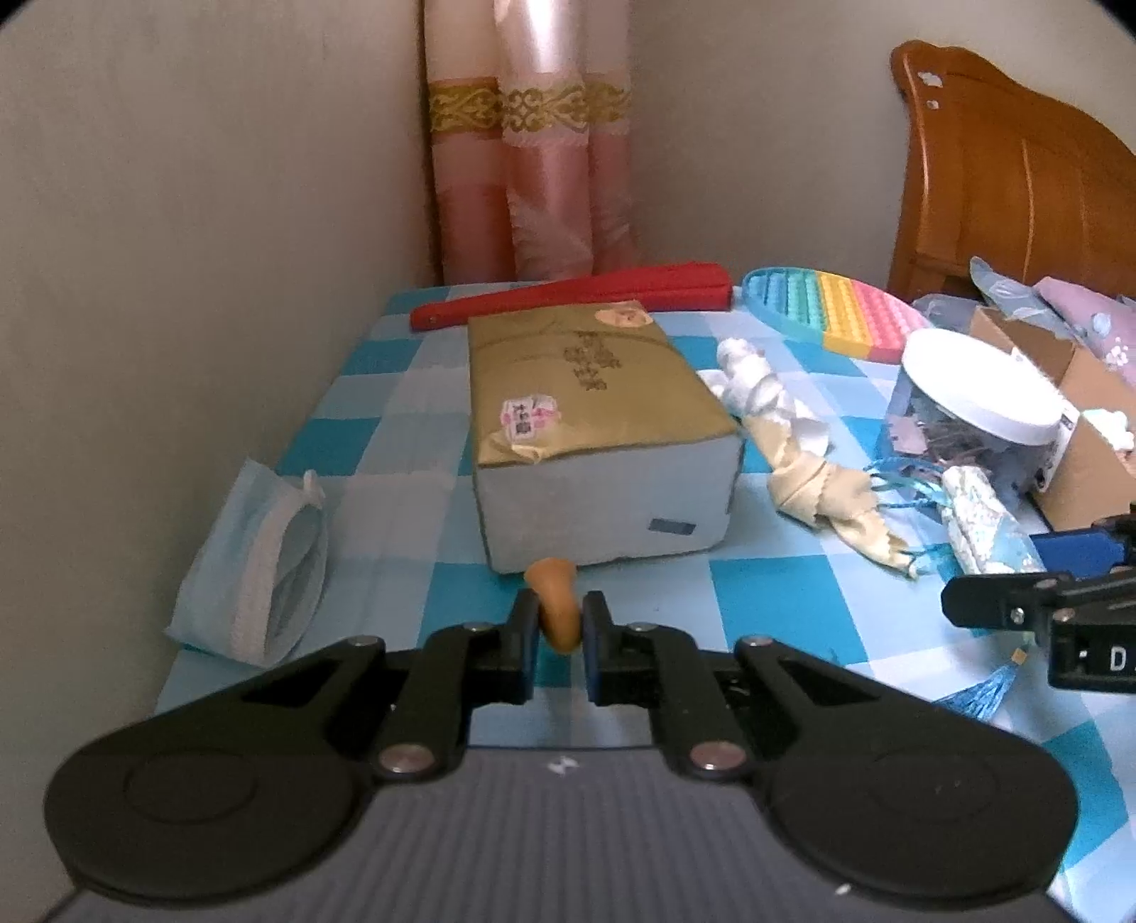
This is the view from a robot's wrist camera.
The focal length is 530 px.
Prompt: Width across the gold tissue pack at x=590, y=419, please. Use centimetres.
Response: 9 cm

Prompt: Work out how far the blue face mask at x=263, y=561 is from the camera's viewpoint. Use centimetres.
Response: 17 cm

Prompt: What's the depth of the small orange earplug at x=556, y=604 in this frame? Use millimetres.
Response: 142 mm

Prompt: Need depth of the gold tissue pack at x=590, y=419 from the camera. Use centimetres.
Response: 18 cm

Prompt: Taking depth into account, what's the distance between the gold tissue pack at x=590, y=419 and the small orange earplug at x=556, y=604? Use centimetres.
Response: 7 cm

